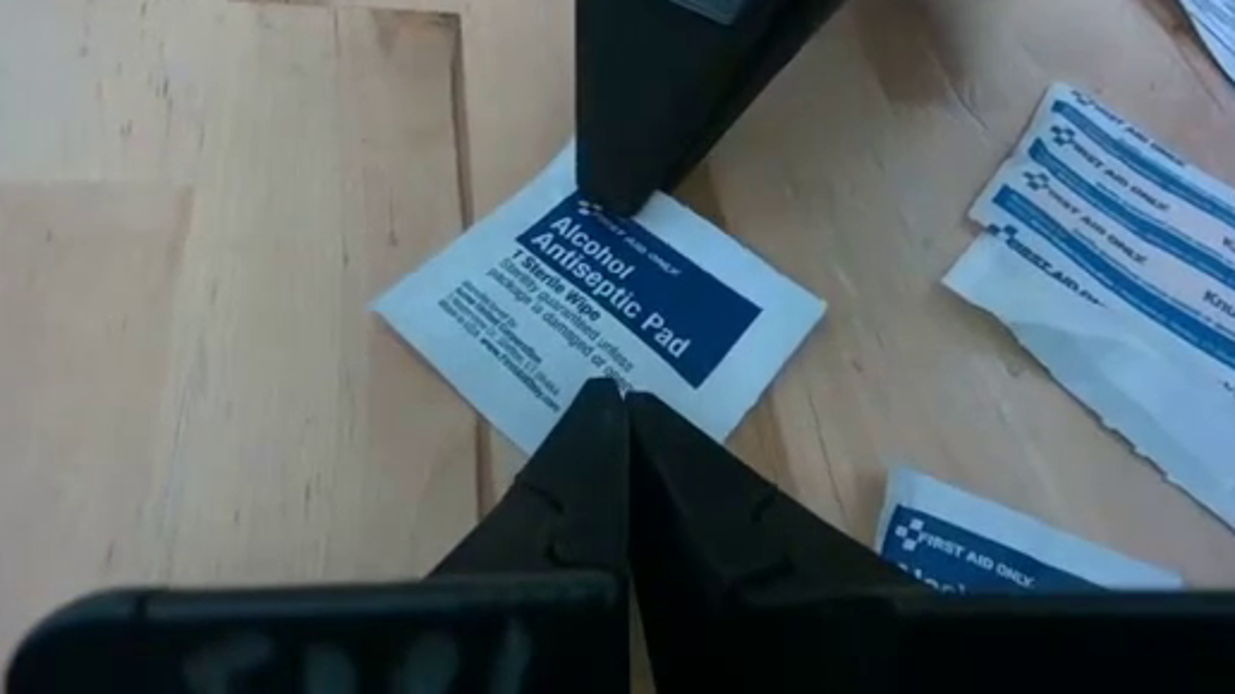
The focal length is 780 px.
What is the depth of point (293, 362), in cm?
11.5
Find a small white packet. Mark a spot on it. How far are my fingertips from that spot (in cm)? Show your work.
Where the fingertips would meet: pixel (631, 424), depth ≈ 11.0 cm
Small white packet: pixel (570, 295), depth ≈ 12.5 cm
Forward = object depth - fingertip depth = 12.5 - 11.0 = 1.5 cm
Right of the fingertips ≈ -0.8 cm
Down from the fingertips ≈ -1.8 cm
Straight-line distance = √(forward² + right² + down²) = √(1.5² + (-0.8)² + (-1.8)²) = 2.5 cm
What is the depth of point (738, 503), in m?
0.072
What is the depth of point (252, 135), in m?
0.135
